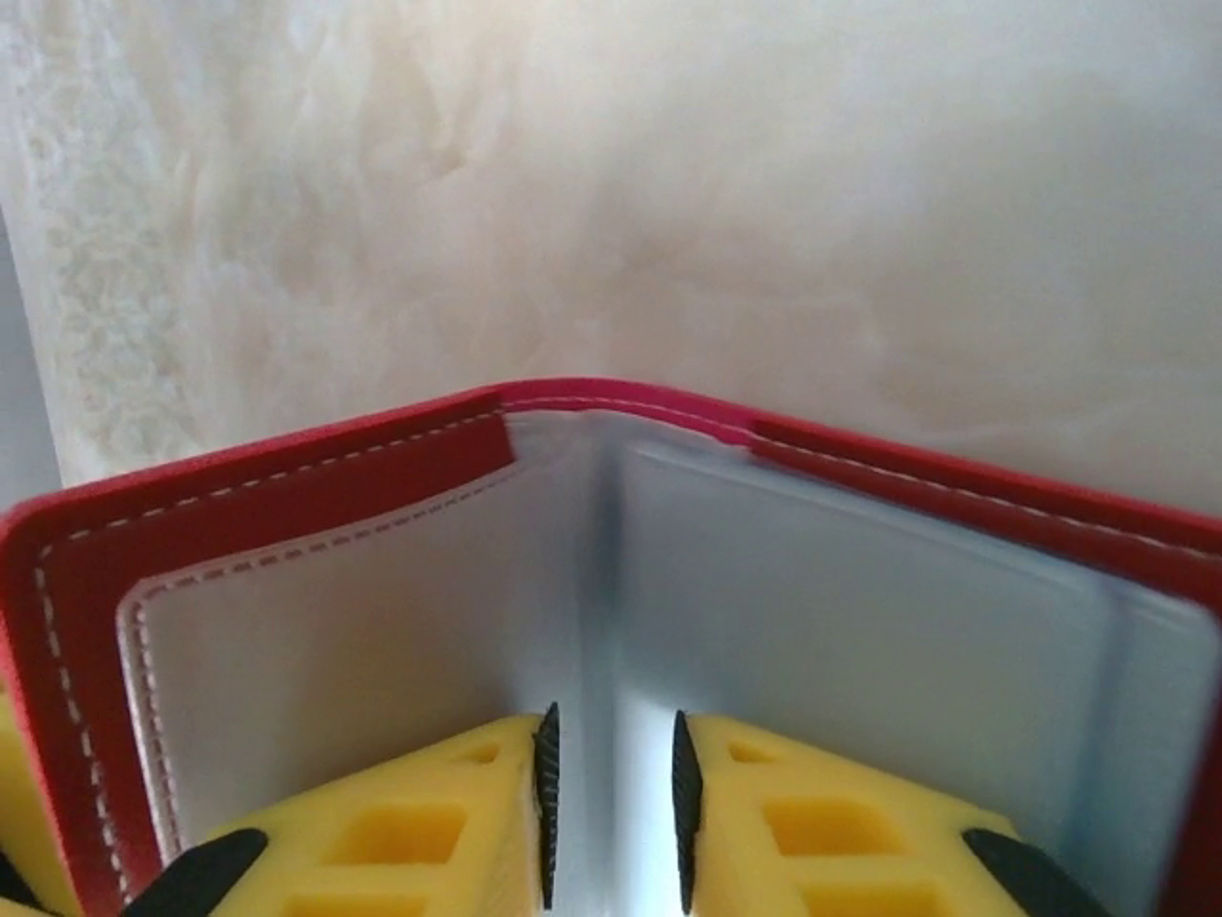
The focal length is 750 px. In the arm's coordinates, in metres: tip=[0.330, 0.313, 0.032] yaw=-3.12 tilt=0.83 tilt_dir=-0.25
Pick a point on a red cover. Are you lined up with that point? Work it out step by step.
Red cover: pixel (79, 545)
Spot straight below the gripper: (683, 711)
Offset right in the picture: about -0.012 m
Offset up in the picture: about 0.036 m
Picture right, in the arm's axes = (cos(yaw), sin(yaw)) = (cos(-3.12), sin(-3.12)) = (-1.000, -0.022)
Picture up, in the arm's axes = (-sin(yaw), cos(yaw)) = (0.022, -1.000)
Move = offset right * picture right + offset up * picture up = -0.012 * (-1.000, -0.022) + 0.036 * (0.022, -1.000) = (0.013, -0.036) m
Target = tip + move = (0.330, 0.313) + (0.013, -0.036) = (0.343, 0.277) m
Distance to move = sqrt(0.013^2 + (-0.036)^2) = 0.038 m
Lined up (within 0.02 m)? 0.038 >= 0.02, so no
